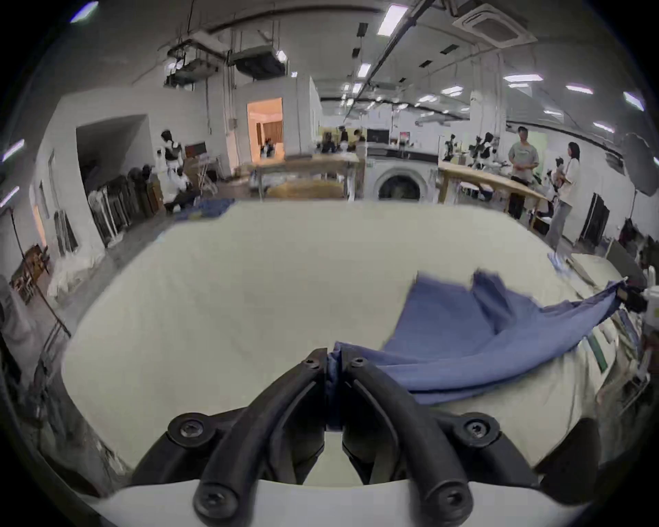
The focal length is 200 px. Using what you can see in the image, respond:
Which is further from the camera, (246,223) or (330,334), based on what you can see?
(246,223)

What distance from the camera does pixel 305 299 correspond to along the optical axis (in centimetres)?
39.2

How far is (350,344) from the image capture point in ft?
0.937

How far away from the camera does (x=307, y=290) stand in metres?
0.412

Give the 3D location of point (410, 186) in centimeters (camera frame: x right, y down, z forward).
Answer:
(63.2, -60.5, 137.2)

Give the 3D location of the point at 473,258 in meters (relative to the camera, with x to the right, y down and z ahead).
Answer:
(0.462, -0.018, 0.521)

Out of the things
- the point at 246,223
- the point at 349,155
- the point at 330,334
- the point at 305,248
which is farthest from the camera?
the point at 349,155

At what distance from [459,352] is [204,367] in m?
0.434

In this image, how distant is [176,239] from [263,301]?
56.8cm

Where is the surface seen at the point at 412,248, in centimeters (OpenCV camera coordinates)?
(25.1, -4.7, 56.3)

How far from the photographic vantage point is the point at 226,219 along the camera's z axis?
2.512ft

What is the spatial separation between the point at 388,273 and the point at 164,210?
452.8cm

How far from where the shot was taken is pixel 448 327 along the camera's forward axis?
1.031 feet

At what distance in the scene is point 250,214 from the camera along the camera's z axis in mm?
805

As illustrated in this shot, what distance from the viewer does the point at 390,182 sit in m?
1.354

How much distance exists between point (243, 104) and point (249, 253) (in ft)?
21.446

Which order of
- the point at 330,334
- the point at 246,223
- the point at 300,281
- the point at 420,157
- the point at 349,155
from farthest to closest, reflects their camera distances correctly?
the point at 349,155 > the point at 420,157 > the point at 246,223 > the point at 300,281 > the point at 330,334

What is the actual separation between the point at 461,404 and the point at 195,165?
4.950 metres

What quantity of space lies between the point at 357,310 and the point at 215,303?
0.300m

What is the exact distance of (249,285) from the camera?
1.383 feet

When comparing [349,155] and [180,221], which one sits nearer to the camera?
[180,221]

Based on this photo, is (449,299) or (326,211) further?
(326,211)

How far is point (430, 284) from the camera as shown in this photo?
403 mm
